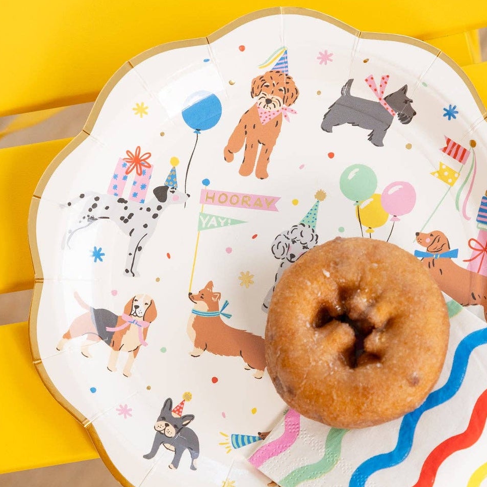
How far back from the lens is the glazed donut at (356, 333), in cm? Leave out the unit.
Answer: 49.8
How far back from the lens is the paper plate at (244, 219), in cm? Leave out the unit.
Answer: 51.4
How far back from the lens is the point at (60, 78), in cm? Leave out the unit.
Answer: 52.2
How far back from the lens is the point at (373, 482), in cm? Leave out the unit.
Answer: 49.6
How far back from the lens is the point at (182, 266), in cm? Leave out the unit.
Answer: 51.3
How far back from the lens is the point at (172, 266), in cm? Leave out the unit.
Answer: 51.3
